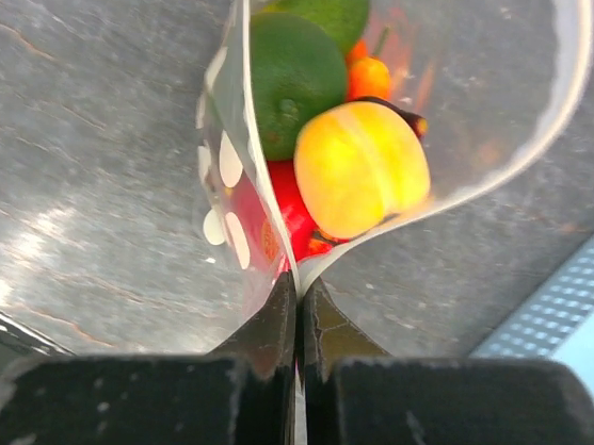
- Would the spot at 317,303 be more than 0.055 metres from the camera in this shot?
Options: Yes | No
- Yes
